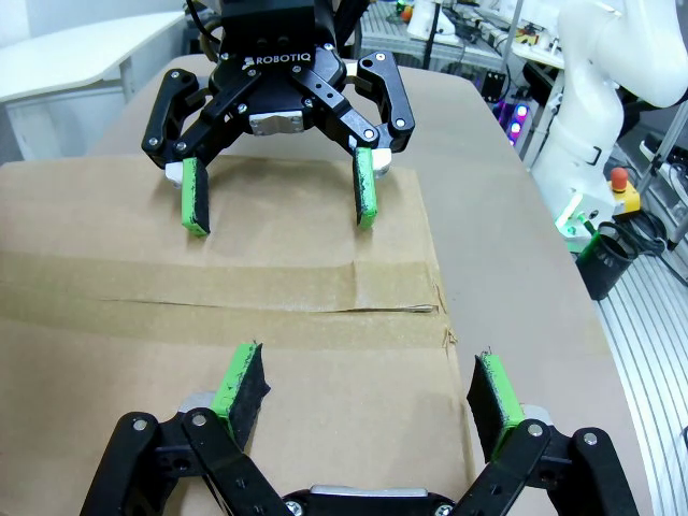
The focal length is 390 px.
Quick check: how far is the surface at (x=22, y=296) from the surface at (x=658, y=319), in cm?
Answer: 80.9
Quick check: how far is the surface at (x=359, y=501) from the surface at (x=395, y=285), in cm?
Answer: 12.3
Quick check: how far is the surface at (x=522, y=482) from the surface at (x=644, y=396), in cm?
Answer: 54.0
